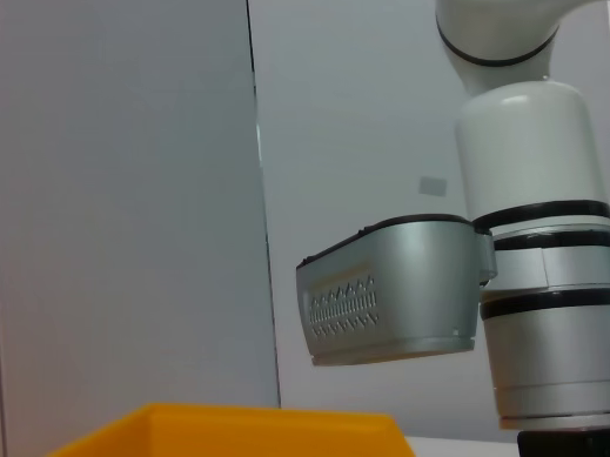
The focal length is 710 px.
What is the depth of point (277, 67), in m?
0.873
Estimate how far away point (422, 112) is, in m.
0.827
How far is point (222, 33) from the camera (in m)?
0.819
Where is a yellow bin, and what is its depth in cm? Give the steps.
Location: (162, 430)
Endpoints: (100, 430), (399, 430)
Apparent span = 399 − 100 = 299 px
Actual span ≈ 19.6 cm
Distance = focal length × actual span / apparent span = 710 × 19.6 / 299 = 46.5 cm
